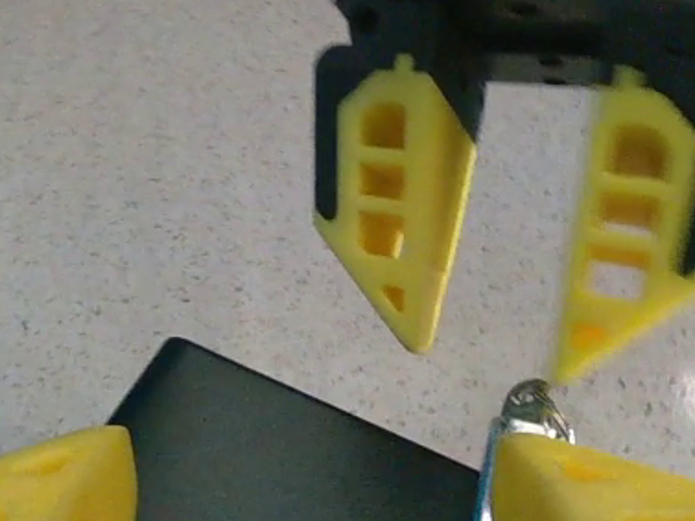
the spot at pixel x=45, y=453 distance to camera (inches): 3.2
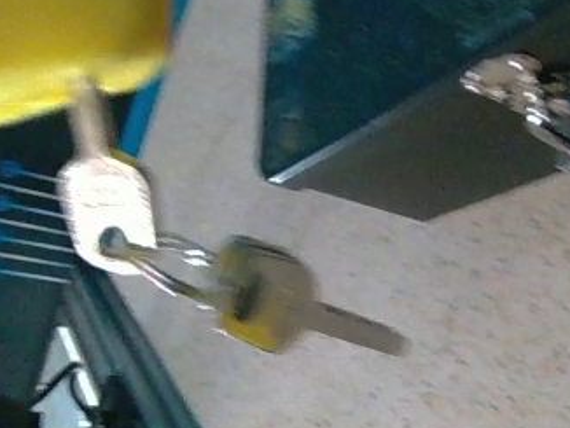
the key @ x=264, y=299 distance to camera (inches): 4.3
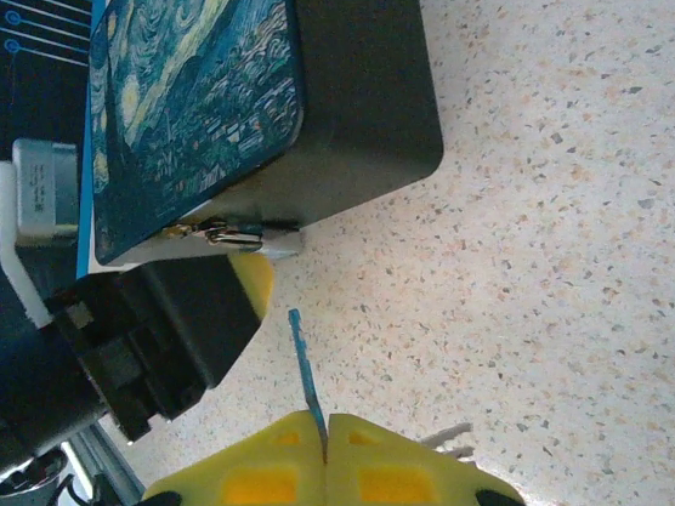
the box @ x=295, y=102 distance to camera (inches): 6.0
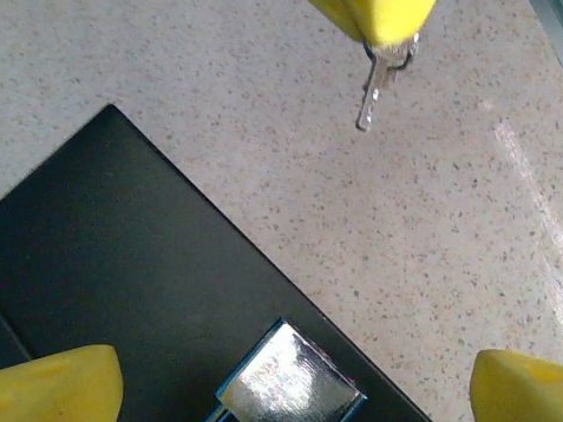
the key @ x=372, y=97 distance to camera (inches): 5.0
